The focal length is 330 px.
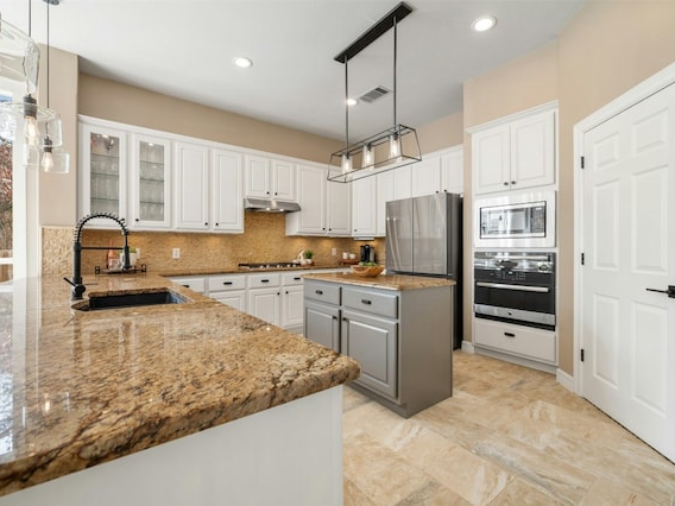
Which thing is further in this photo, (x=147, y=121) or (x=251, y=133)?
(x=251, y=133)

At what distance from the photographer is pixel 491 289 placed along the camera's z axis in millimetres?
3332

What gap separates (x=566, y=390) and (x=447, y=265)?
1.49m

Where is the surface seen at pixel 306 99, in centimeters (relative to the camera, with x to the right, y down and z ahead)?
(-38, -187, 400)

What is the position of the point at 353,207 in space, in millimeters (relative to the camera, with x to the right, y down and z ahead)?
(259, -740, 5329)

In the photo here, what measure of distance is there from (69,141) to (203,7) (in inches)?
71.0

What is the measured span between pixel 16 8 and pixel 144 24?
87cm

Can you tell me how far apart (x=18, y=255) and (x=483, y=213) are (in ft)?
14.3

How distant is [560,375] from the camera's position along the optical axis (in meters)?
2.77

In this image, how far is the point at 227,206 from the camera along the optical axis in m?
4.06

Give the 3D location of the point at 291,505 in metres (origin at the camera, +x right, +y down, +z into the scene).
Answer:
(-0.09, 0.47, 0.62)

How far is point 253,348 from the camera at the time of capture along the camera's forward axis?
772mm

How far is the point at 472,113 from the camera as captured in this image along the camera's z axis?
356cm

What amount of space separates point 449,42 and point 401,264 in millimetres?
2346

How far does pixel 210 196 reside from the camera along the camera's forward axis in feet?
12.9

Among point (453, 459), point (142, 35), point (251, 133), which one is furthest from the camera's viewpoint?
point (251, 133)

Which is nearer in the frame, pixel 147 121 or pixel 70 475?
pixel 70 475

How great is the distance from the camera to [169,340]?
33.5 inches

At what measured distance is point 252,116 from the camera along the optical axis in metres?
4.51

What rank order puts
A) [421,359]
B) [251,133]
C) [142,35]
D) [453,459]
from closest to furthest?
[453,459] → [421,359] → [142,35] → [251,133]

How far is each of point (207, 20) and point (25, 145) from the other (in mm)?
1618

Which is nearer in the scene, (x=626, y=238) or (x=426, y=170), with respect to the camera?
(x=626, y=238)

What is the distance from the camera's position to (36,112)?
1854mm
